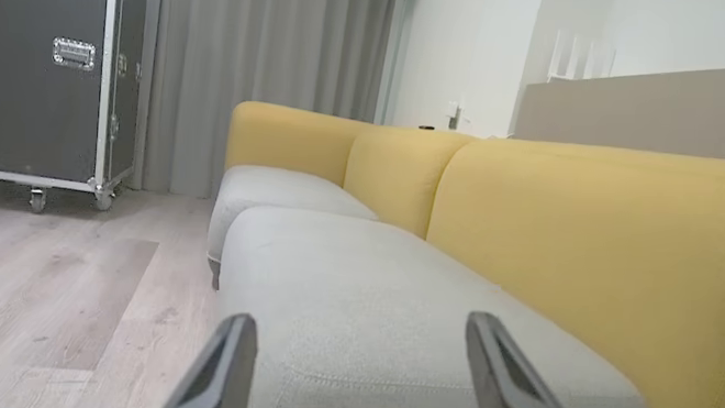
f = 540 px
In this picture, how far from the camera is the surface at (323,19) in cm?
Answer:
361.2 cm
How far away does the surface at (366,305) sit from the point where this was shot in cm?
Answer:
75.5 cm
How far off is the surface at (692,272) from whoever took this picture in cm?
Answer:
75.5 cm
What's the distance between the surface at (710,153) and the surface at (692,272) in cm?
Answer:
52.0 cm
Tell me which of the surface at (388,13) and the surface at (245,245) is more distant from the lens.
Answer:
The surface at (388,13)
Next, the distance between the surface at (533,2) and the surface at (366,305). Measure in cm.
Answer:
158.9 cm
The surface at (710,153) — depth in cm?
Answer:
115.4 cm
